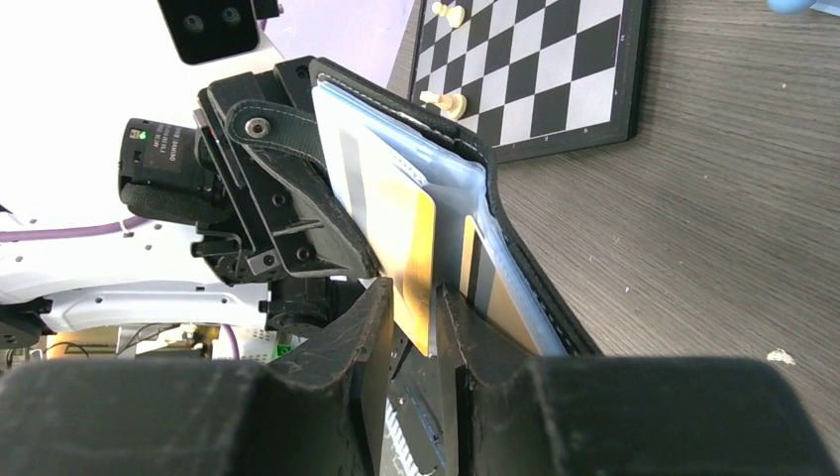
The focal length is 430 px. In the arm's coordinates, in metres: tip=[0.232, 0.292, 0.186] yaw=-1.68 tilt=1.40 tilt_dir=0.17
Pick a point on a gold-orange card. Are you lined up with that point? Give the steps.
Gold-orange card: pixel (411, 248)
Spot straight below the gripper: (414, 288)
Gap right in the image ~ 0.014 m
Gap up in the image ~ 0.009 m
Image right, in the arm's axes = (cos(yaw), sin(yaw)) = (cos(-1.68), sin(-1.68)) = (-0.109, -0.994)
Image up, in the arm's axes = (-sin(yaw), cos(yaw)) = (0.994, -0.109)
Move = gap right * image right + gap up * image up = 0.014 * (-0.109, -0.994) + 0.009 * (0.994, -0.109) = (0.007, -0.015) m
New position = tip + move = (0.232, 0.292) + (0.007, -0.015) = (0.239, 0.277) m
Length of the move = sqrt(0.007**2 + (-0.015)**2) = 0.017 m
Lined up (within 0.02 m)? 0.017 < 0.02, so yes
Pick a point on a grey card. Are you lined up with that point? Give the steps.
Grey card: pixel (342, 169)
Spot straight below the gripper: (414, 288)
Gap right in the image ~ -0.003 m
Gap up in the image ~ 0.040 m
Image right, in the arm's axes = (cos(yaw), sin(yaw)) = (cos(-1.68), sin(-1.68)) = (-0.109, -0.994)
Image up, in the arm's axes = (-sin(yaw), cos(yaw)) = (0.994, -0.109)
Move = gap right * image right + gap up * image up = -0.003 * (-0.109, -0.994) + 0.040 * (0.994, -0.109) = (0.040, -0.001) m
New position = tip + move = (0.232, 0.292) + (0.040, -0.001) = (0.272, 0.291) m
Length of the move = sqrt(0.040**2 + (-0.001)**2) = 0.040 m
Lined up (within 0.02 m)? 0.040 >= 0.02, so no
